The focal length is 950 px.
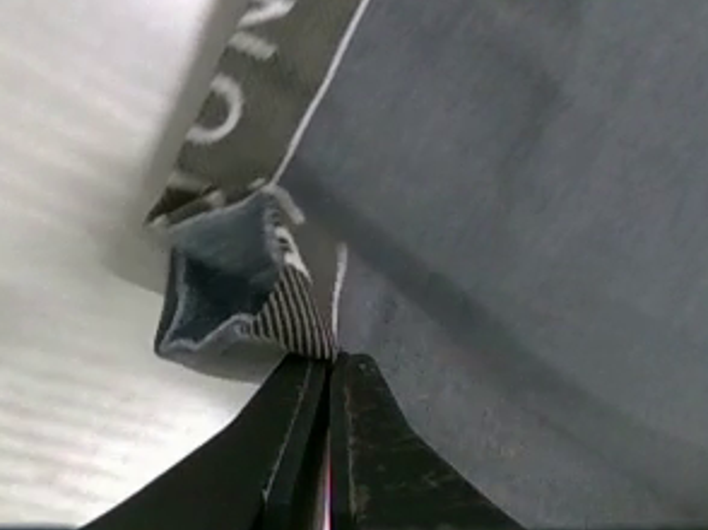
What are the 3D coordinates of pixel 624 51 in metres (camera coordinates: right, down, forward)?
(0.054, -0.043, 0.188)

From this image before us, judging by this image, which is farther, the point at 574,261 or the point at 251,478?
the point at 574,261

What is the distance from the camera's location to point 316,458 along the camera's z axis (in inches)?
4.93

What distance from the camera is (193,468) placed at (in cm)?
9.6

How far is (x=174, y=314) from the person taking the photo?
0.157m

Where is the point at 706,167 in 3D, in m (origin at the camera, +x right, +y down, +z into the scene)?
(0.079, -0.022, 0.211)

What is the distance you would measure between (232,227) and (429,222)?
40 mm

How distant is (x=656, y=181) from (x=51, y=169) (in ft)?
0.417

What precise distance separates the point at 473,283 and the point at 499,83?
40 millimetres

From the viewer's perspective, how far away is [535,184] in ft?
0.618

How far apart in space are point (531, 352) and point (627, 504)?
6.5 cm

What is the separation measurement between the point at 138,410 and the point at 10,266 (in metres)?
0.035

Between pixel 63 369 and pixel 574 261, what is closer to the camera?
pixel 63 369

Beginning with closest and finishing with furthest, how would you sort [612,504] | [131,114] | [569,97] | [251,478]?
[251,478] → [131,114] → [569,97] → [612,504]

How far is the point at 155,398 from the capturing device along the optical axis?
0.547 feet

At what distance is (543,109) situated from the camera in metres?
0.183

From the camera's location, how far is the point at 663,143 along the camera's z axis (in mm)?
202

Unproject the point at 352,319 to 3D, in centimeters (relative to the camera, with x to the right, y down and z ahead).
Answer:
(0.0, 1.0, 18.0)

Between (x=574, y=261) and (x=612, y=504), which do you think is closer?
(x=574, y=261)

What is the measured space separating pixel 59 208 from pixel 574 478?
14.4 centimetres

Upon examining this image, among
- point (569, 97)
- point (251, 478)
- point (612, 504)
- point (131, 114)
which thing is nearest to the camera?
point (251, 478)

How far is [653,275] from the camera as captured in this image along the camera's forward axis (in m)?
0.214

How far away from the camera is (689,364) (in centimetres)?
23.1
